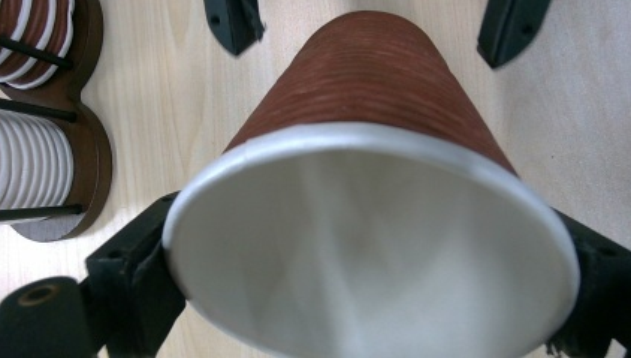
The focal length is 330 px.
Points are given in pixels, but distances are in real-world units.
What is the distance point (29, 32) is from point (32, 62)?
0.064 feet

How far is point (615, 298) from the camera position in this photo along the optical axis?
5.6 centimetres

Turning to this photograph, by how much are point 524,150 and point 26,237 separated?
330mm

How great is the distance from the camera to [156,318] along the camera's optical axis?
0.07 m

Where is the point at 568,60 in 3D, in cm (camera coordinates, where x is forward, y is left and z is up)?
(15.4, -12.1, 5.7)

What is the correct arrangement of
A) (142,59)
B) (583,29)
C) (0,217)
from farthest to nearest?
(142,59) → (0,217) → (583,29)

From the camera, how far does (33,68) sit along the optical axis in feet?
0.71

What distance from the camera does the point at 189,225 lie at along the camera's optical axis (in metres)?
0.07

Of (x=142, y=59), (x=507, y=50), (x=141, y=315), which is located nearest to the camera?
(x=141, y=315)

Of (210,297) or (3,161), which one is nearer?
(210,297)

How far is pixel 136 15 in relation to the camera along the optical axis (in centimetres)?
22.7

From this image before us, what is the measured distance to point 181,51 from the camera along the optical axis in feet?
0.71

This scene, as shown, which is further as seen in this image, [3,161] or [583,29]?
[3,161]

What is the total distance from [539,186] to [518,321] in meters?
0.11

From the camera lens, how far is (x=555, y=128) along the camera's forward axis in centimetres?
15.5

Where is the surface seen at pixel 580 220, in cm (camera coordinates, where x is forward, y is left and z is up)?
(15.1, -12.5, -2.0)

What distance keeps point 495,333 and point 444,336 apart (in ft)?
0.04

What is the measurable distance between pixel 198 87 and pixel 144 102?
0.04m

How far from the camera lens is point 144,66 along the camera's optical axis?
0.22 meters

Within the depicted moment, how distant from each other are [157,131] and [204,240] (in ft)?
0.58

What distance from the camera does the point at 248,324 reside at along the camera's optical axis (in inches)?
3.28

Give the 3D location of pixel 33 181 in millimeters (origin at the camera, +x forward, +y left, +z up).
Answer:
(201, 176, -2)

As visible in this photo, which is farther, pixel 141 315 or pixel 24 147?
pixel 24 147
